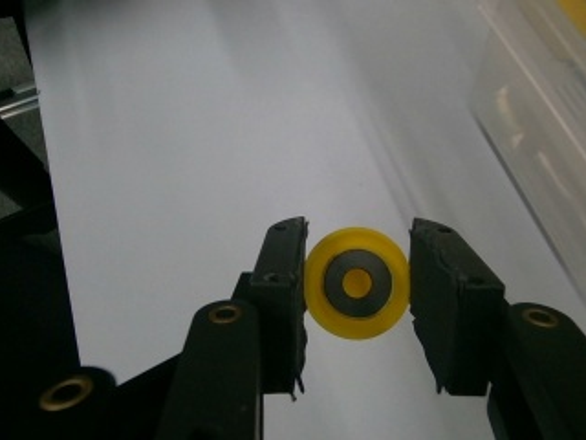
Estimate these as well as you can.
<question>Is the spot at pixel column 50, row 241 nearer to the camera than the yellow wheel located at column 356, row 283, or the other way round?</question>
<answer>The yellow wheel located at column 356, row 283</answer>
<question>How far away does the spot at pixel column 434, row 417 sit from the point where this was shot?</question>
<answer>179 millimeters</answer>
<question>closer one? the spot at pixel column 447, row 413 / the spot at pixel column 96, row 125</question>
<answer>The spot at pixel column 447, row 413</answer>
